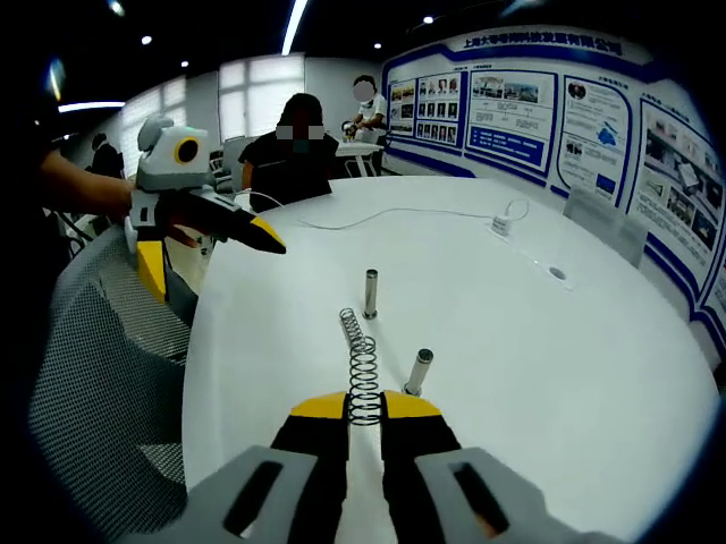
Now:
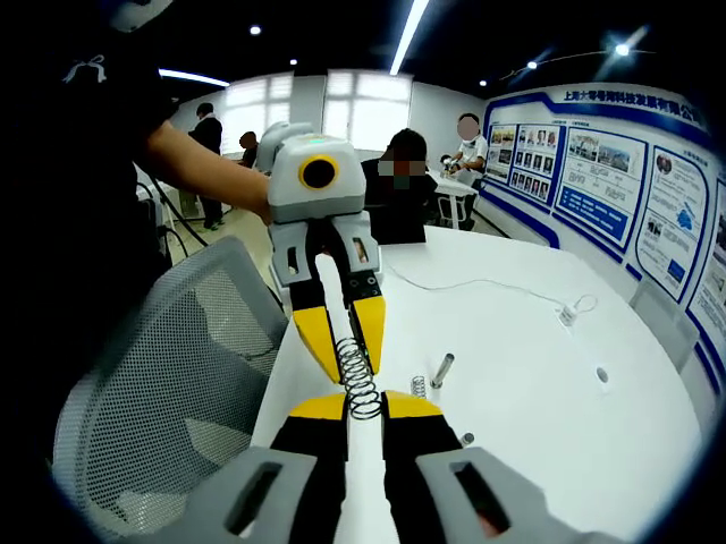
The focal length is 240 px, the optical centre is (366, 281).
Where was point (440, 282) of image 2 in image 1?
[352, 221]
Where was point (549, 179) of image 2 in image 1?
[456, 123]
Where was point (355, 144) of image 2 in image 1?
[254, 130]
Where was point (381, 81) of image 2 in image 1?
[273, 64]
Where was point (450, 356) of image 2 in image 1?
[373, 271]
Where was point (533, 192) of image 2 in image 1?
[441, 138]
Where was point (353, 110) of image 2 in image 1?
[248, 99]
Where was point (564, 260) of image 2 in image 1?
[483, 183]
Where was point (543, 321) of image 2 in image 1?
[474, 233]
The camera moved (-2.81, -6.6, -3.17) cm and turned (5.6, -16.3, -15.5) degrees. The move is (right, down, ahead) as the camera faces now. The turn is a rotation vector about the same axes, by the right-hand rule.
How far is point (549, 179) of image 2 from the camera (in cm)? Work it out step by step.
Match in image 1: (456, 123)
Lens distortion: too large to triangulate
Depth by eye ≈ 210.0 cm
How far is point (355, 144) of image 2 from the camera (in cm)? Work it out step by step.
Match in image 1: (254, 130)
Lens distortion: too large to triangulate
Depth by eye ≈ 399.9 cm
